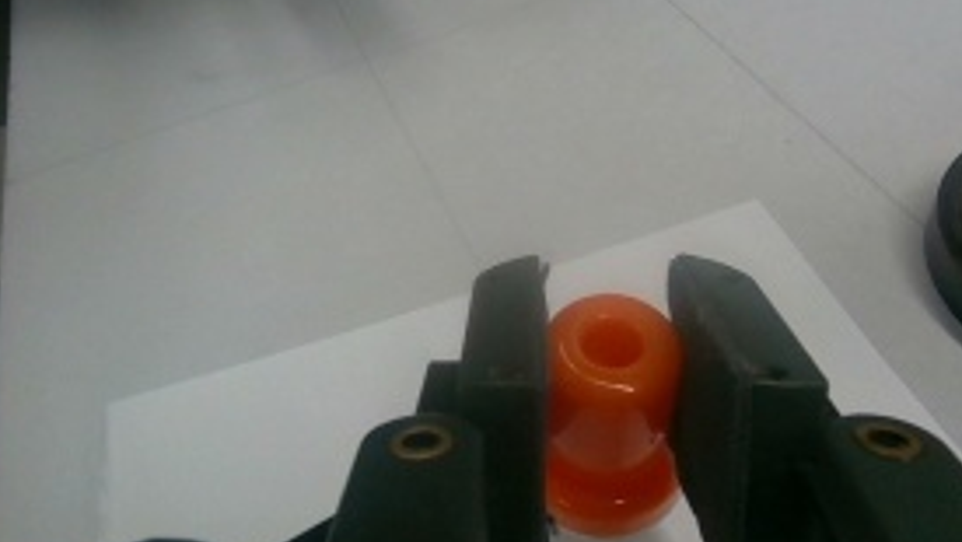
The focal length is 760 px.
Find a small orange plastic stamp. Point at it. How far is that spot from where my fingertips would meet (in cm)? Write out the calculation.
Where the fingertips would meet: pixel (601, 323), depth: about 11.2 cm
Small orange plastic stamp: pixel (610, 340), depth: about 9.5 cm
Ahead = object depth - fingertip depth = 9.5 - 11.2 = -1.7 cm
Right of the fingertips: about 0.0 cm
Down from the fingertips: about 0.1 cm
Total distance = sqrt(ahead^2 + right^2 + down^2) = sqrt((-1.7)^2 + 0.0^2 + 0.1^2) = 1.7 cm
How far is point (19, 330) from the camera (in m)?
0.176
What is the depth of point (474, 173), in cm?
19.4
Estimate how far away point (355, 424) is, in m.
0.150
